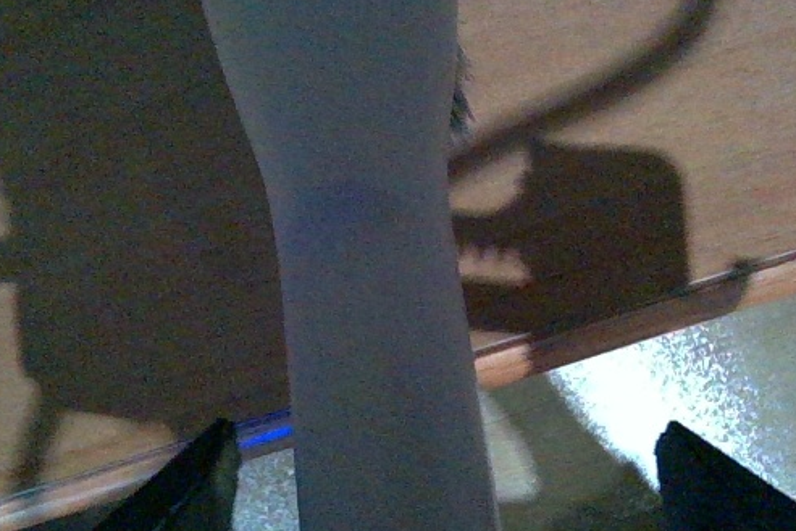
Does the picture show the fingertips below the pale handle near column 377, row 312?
Yes.
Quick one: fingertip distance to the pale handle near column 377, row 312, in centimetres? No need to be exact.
3 centimetres in a straight line.
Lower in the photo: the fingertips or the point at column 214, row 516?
In the photo, the point at column 214, row 516 appears lower than the fingertips.
